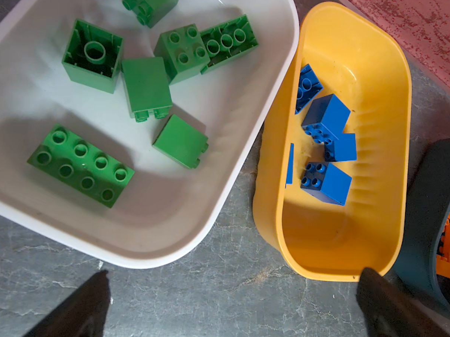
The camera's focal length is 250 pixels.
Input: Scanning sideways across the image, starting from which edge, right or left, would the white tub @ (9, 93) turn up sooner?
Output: left
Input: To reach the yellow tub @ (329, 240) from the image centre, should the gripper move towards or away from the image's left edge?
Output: away from
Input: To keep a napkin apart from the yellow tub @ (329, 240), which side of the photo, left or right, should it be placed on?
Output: left
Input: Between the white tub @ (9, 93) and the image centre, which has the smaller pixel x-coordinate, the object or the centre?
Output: the object
